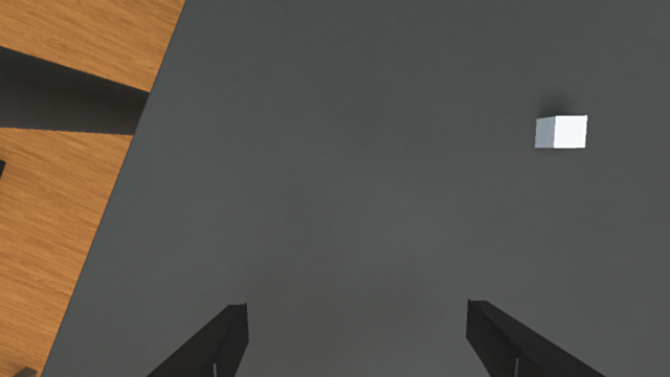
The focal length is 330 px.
### The point at <657, 263> or the block @ <560, 132>, farther from camera?
point at <657, 263>

### what is distance of the point at <259, 376> to the camera
(in centimeters) Round it. Leave out the unit.
27

### Where along the depth axis is the point at <358, 328>, counting from the camera (centimeters)? Round it. Leave out the unit.
27

### Need depth of the point at <270, 339> from the camera. (in centimeters) Round it. Leave out the unit.
27

### What's the z-distance of the point at <645, 15> from the camera (centimeters)? Round it. Leave out the unit.
25

### How far is the point at <579, 40> from where the picture was taken (centimeters)? Round it. Leave out the unit.
25

### Say the depth of the point at <326, 113>. (in centimeters) Round it. Leave out the unit.
25

